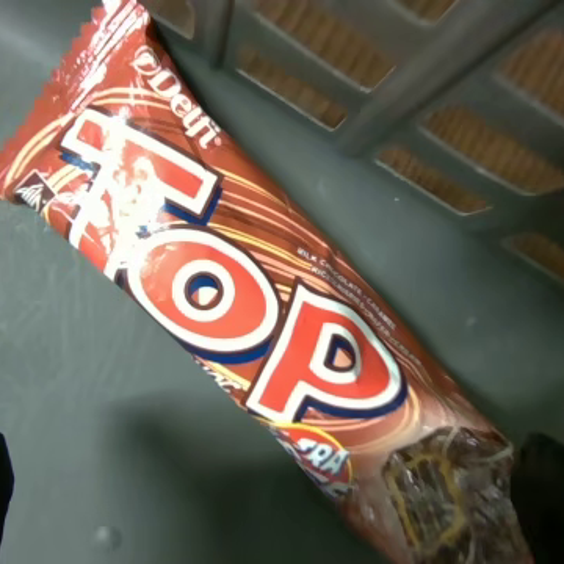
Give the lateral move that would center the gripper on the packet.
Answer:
29 mm left to line up with the packet.
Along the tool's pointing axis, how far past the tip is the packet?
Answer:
I'd say 34 mm.
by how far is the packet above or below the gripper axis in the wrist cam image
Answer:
Go 48 mm up.
